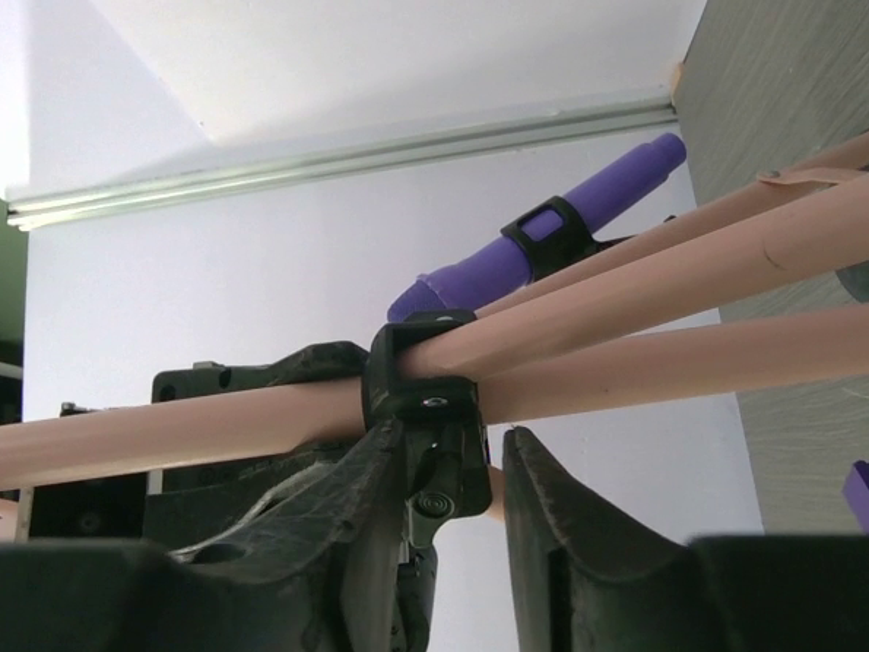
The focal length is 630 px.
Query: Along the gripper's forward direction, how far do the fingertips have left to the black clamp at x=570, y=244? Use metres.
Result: The black clamp at x=570, y=244: 0.225 metres.
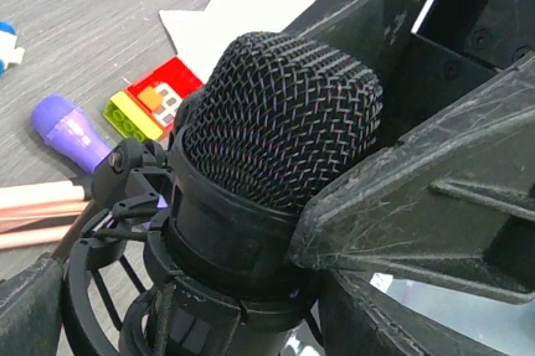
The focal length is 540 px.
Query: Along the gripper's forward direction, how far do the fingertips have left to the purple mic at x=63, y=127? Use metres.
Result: The purple mic at x=63, y=127: 0.306 metres.
